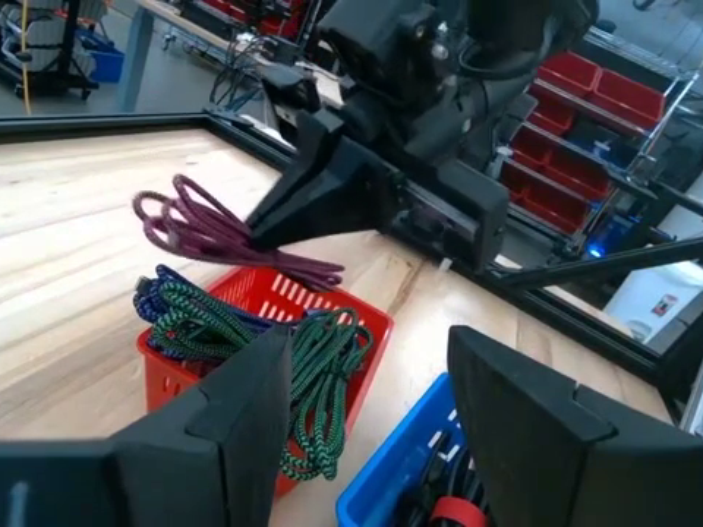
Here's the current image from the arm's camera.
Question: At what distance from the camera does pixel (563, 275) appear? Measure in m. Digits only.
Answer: 0.607

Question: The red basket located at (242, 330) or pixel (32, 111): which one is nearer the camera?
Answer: red basket located at (242, 330)

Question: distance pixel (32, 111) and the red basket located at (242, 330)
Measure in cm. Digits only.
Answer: 277.3

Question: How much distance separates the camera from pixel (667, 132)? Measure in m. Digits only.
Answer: 3.447

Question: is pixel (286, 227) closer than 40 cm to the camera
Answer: yes

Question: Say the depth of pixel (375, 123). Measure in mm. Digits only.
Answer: 257

